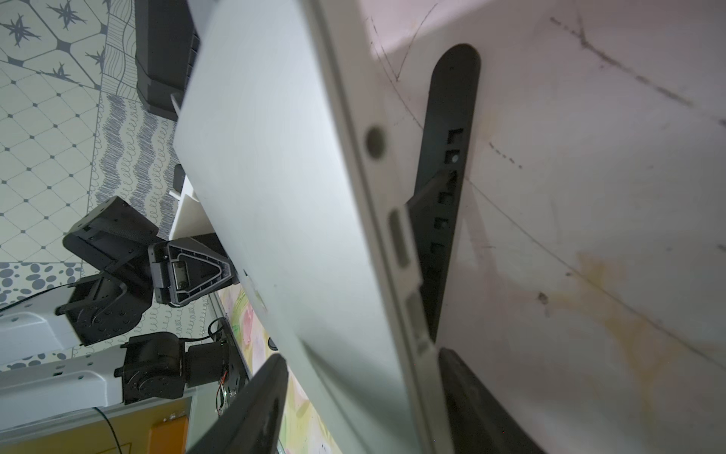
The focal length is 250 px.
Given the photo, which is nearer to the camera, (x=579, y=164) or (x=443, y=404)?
(x=443, y=404)

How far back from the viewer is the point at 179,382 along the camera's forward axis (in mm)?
408

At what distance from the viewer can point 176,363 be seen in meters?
0.413

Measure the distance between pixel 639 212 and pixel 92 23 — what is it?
870 mm

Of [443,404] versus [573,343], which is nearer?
[443,404]

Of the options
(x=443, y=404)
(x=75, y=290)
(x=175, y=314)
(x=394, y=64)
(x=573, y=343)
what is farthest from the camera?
(x=175, y=314)

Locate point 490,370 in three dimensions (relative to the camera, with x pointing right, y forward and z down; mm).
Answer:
(63, 123, 67)

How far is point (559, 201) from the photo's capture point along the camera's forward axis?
0.107 m

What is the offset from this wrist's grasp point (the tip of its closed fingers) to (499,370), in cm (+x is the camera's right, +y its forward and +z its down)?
(6.5, 2.5, 1.5)

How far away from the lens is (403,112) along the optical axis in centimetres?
18.3

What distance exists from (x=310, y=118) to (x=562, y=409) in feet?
0.448

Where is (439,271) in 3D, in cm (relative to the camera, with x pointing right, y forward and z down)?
(4.5, 14.3, 2.6)

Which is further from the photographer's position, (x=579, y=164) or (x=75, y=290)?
(x=75, y=290)

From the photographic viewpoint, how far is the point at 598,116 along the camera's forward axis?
0.326 ft

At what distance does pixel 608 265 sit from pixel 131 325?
0.480 metres

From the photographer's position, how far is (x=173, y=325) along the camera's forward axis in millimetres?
688

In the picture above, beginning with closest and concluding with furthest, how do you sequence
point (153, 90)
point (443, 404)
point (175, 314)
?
point (443, 404) → point (153, 90) → point (175, 314)

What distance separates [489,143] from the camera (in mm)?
132

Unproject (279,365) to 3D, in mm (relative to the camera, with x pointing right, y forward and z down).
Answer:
(-29, 91, 48)

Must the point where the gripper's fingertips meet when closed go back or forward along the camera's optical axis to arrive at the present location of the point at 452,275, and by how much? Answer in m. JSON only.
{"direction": "forward", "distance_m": 0.046}

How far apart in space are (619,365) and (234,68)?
0.483 ft

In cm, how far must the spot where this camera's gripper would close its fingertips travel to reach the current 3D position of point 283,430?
27.3

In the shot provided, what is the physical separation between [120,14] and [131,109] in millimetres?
181

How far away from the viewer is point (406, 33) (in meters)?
0.187

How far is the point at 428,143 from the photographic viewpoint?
0.513ft

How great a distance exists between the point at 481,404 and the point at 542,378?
61 millimetres

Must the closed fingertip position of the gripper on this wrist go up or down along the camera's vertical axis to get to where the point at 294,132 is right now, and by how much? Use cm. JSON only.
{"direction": "up", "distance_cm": 6.6}
